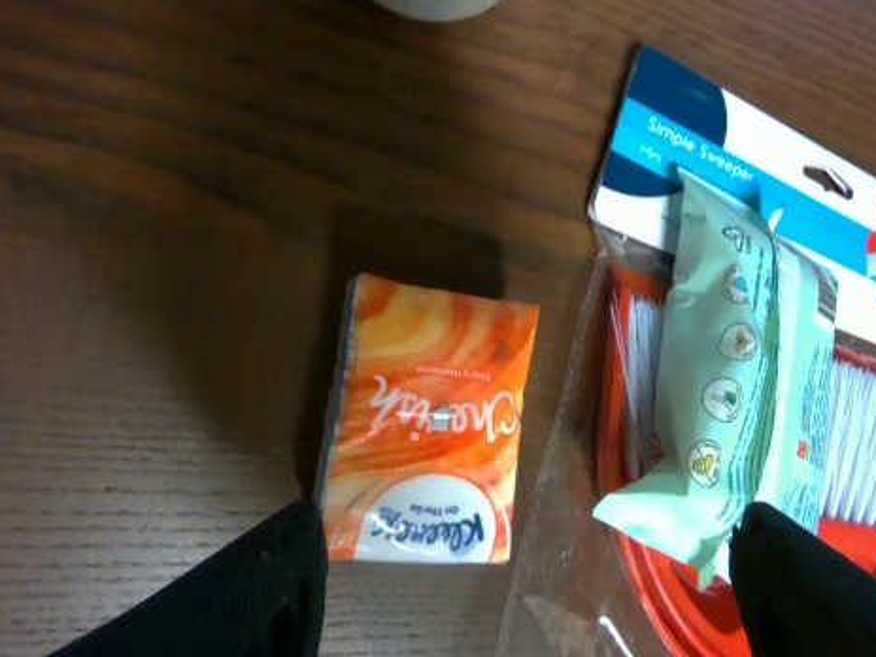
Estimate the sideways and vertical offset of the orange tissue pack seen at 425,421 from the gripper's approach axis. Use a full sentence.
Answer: It's 27 millimetres to the left and 23 millimetres down in the gripper's frame.
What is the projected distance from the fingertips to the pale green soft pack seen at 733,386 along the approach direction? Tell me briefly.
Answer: 82 millimetres forward.
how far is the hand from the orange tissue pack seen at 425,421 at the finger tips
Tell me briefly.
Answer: roughly 70 millimetres
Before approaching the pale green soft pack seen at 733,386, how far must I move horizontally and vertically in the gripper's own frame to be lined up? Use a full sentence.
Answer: It's 60 millimetres to the right and 25 millimetres down in the gripper's frame.
